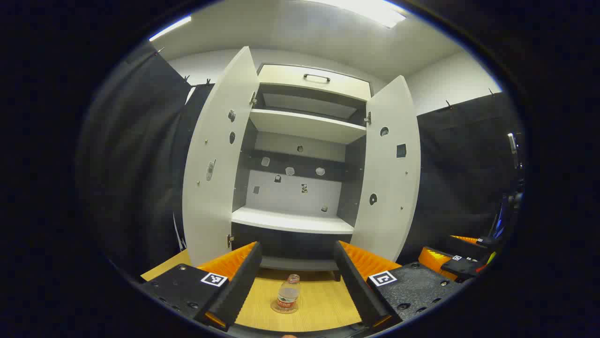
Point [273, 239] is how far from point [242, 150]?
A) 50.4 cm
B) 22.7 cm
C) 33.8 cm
A
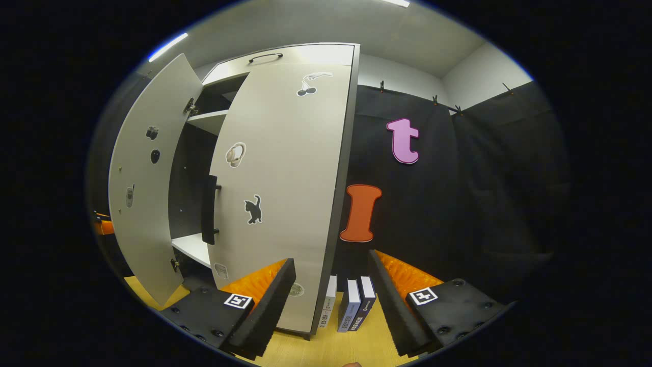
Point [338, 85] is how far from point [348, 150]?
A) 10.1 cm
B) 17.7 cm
B
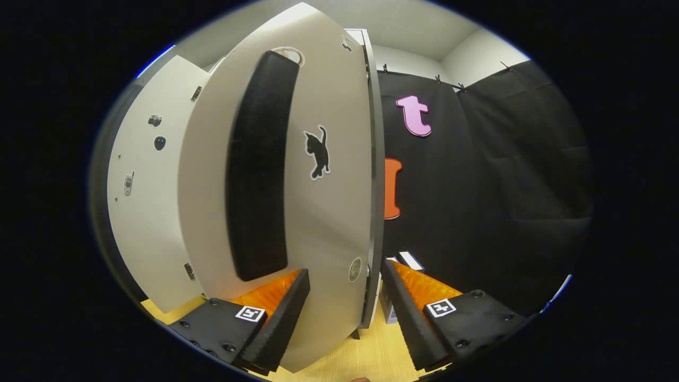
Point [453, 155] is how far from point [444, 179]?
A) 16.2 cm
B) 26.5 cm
A
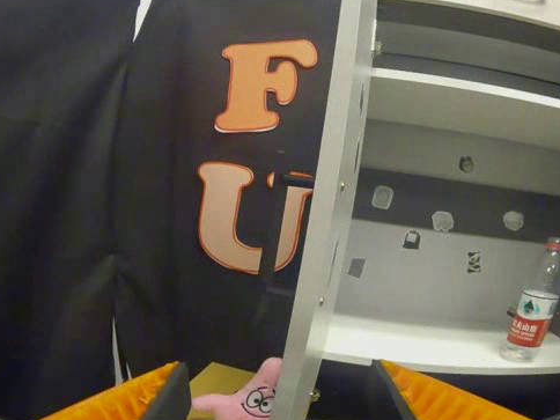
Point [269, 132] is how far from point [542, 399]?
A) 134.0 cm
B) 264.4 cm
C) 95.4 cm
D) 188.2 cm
C
